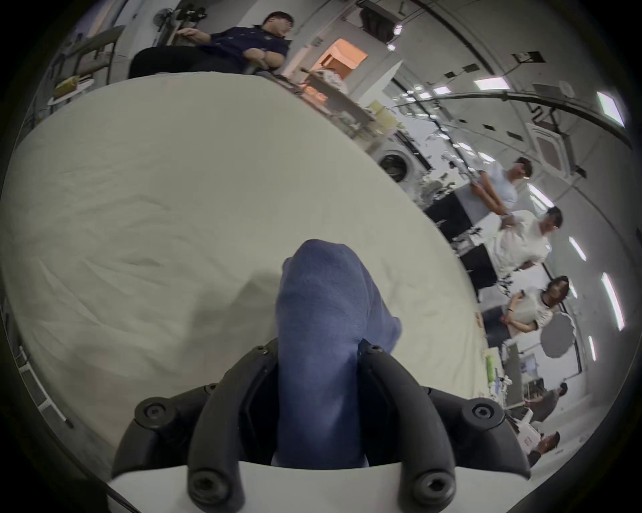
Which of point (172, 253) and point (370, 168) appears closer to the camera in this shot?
point (172, 253)

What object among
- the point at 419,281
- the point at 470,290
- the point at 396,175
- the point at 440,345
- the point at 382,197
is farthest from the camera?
the point at 396,175

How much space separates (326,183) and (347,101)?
173.5cm

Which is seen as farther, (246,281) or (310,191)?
(310,191)

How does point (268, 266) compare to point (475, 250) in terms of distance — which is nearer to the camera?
point (268, 266)

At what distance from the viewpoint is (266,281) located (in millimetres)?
191

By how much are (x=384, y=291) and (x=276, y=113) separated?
563 millimetres

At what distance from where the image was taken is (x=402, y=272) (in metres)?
0.407

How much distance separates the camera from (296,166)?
34.8 centimetres

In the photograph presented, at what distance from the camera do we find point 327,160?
466 mm

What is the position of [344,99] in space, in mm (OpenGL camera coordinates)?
(226, 1536, -1418)

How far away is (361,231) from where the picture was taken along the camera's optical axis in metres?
0.375

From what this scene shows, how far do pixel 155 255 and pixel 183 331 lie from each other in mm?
72

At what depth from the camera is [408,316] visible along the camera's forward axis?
337 millimetres

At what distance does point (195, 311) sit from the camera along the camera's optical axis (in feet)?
0.433

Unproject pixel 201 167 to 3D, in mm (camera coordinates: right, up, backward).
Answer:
(-159, 119, -199)

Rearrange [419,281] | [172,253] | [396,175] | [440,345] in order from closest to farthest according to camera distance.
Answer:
[172,253]
[440,345]
[419,281]
[396,175]

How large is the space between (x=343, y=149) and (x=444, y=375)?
0.777m

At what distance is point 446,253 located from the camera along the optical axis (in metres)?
0.901

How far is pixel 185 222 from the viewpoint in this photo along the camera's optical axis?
159mm

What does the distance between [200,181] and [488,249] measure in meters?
2.003

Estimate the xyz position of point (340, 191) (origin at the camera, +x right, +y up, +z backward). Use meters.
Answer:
(0.041, 0.147, -0.406)

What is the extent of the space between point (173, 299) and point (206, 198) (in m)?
0.122
